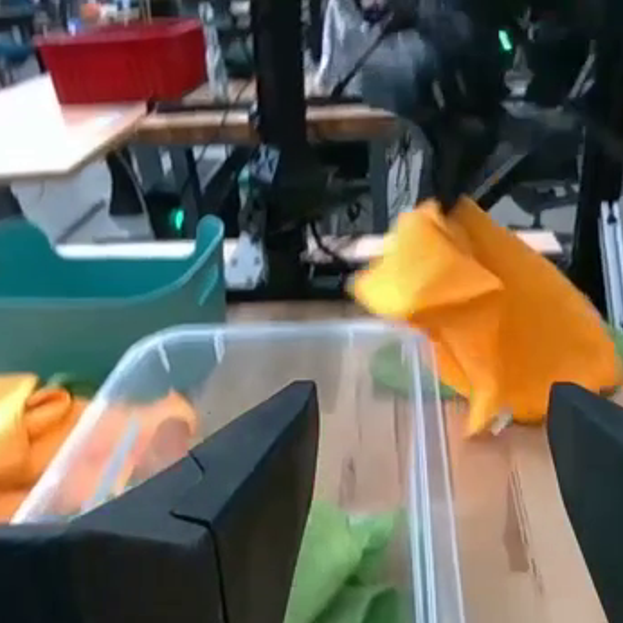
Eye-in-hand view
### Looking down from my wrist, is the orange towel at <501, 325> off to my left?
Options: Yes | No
No

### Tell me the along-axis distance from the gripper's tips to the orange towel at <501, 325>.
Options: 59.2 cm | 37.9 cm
37.9 cm

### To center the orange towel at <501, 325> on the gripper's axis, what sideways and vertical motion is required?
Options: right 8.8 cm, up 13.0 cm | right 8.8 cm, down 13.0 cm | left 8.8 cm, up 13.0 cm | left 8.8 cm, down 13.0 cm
right 8.8 cm, down 13.0 cm

